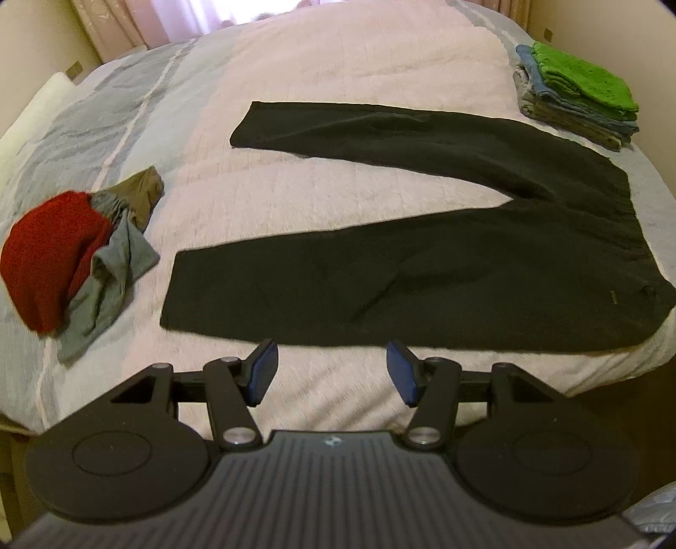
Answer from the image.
For this image, determine the depth of the point at (595, 225). Measure in inches.
=> Around 16.1 inches
Answer this for the image: the point at (125, 343) closer to the camera than the point at (265, 184)?
=> Yes
Compute the norm of the vector from the point at (265, 184) to the point at (151, 486). Measure in inches.
=> Around 20.9 inches
I'd like to know the distance between the point at (595, 225) and the point at (194, 107). Measure in inches.
=> Around 37.6 inches
Pick the farther one: the point at (194, 107) or the point at (151, 486).
=> The point at (194, 107)
